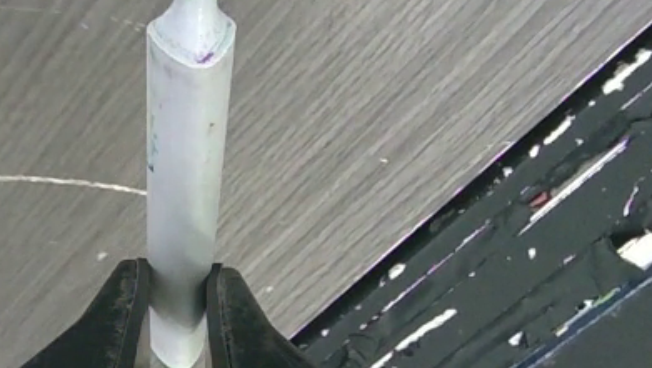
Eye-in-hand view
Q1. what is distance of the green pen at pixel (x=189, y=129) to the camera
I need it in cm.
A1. about 11.3 centimetres

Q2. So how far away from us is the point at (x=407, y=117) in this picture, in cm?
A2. about 21.9 centimetres

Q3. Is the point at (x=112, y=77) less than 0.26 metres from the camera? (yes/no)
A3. yes

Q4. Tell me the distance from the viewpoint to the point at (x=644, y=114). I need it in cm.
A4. about 23.0 centimetres

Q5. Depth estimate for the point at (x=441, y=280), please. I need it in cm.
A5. about 24.3 centimetres

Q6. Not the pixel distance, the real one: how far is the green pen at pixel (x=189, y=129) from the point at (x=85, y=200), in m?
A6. about 0.116 metres

